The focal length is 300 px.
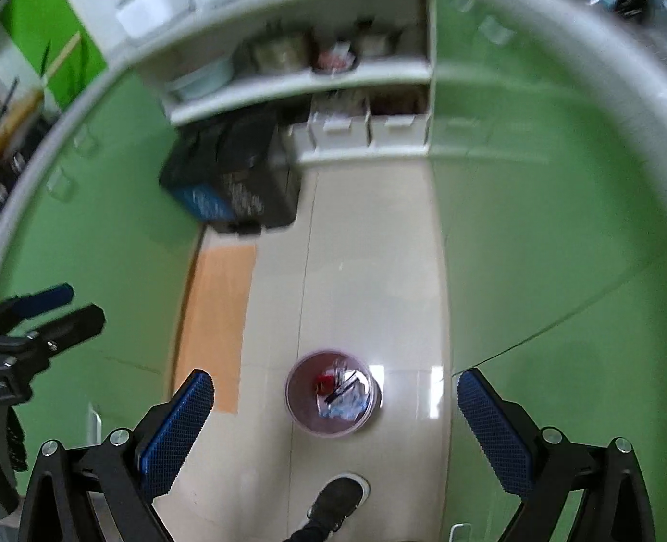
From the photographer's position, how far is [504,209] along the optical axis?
365 mm

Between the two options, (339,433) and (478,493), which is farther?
(339,433)

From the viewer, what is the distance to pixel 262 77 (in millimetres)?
876

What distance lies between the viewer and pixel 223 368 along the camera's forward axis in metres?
0.894

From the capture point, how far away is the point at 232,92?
34.29 inches

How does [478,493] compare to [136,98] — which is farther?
[136,98]

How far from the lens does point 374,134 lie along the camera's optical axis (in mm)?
989

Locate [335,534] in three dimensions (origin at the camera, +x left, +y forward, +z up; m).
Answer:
(-0.003, 0.607, -0.764)

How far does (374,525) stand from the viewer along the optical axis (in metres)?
0.603

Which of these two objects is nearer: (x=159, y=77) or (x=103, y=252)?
(x=103, y=252)

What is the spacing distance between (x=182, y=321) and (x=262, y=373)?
0.389 metres

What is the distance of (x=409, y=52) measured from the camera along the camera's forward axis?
2.631 ft

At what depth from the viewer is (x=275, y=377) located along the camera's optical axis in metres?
0.851

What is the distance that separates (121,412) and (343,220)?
0.977 meters

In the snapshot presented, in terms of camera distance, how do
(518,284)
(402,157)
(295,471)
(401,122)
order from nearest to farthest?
(518,284) < (295,471) < (401,122) < (402,157)

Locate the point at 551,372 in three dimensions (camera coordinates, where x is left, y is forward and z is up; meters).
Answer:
(-0.222, 0.226, -0.098)

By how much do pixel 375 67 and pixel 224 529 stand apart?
1.601 metres

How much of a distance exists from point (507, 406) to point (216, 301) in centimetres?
104.4

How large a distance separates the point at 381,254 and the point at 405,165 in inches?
16.35

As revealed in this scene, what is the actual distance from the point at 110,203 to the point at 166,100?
0.465 metres

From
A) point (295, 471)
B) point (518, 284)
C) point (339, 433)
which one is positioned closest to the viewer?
point (518, 284)

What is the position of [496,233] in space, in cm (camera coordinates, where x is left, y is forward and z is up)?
(-25.3, 40.8, 6.2)

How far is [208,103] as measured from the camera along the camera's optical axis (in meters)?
0.877
